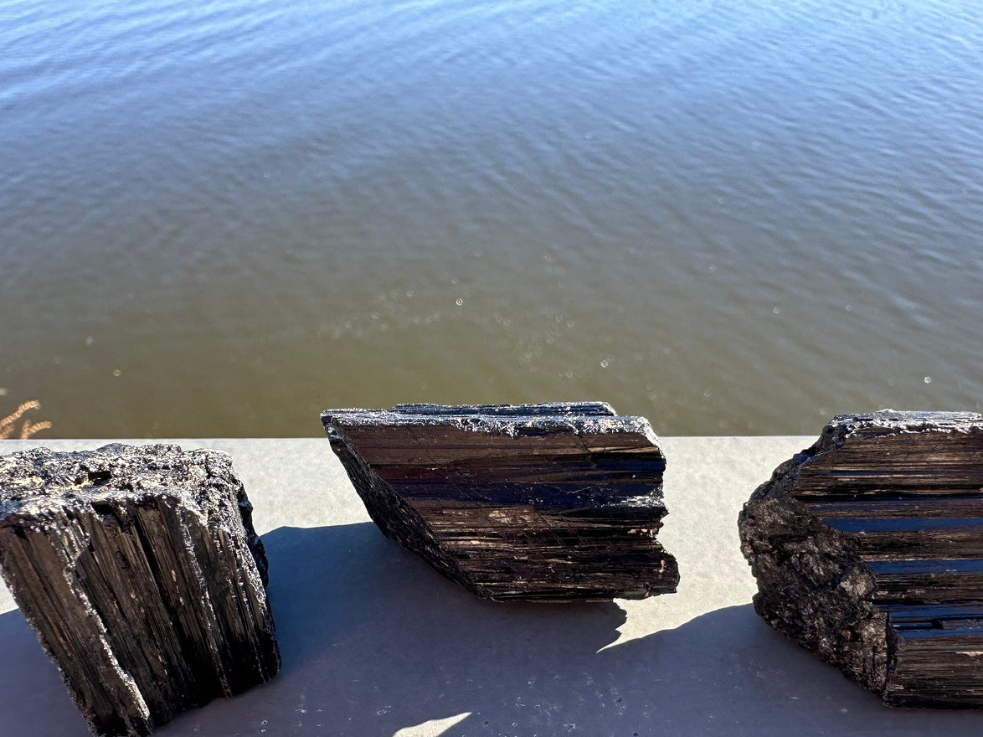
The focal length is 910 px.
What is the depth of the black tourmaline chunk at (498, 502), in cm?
19.1
